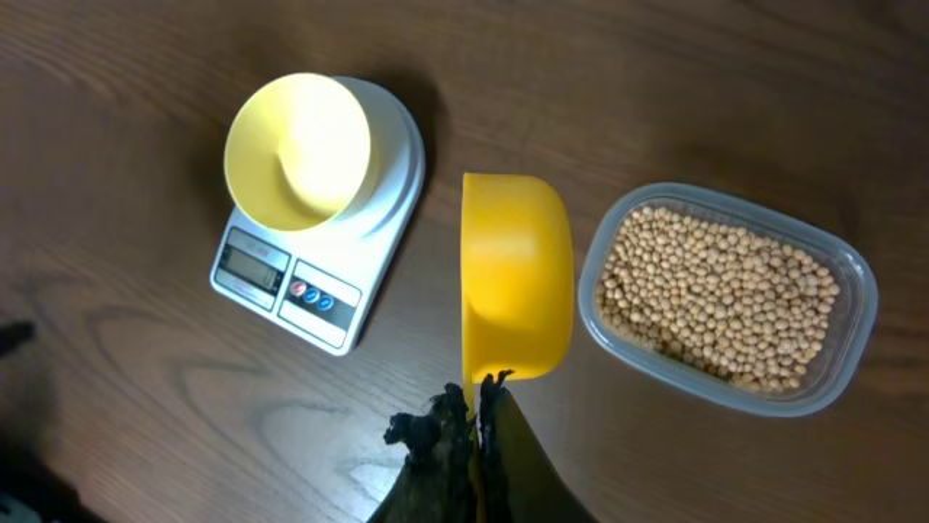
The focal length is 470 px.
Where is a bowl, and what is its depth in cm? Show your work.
Pixel: (704, 204)
Edges: (691, 393), (761, 207)
Size in pixels = √((761 - 691)² + (393 - 207)²) = 199 px
Physical size ≈ 12.2 cm
Distance = focal length × physical size / size in pixels = 470 × 12.2 / 199 = 28.8 cm
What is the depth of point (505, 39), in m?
0.40
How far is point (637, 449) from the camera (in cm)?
35.4
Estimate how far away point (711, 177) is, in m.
0.36
